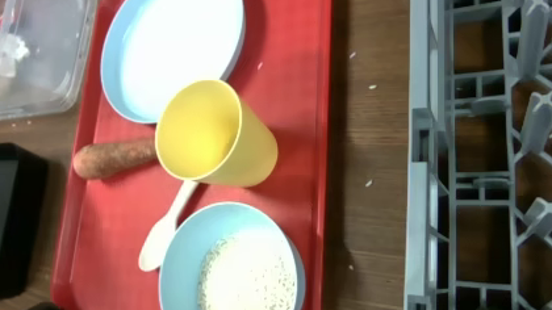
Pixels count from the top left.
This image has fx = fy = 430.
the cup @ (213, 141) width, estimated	0.09 metres
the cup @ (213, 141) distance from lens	0.35 metres
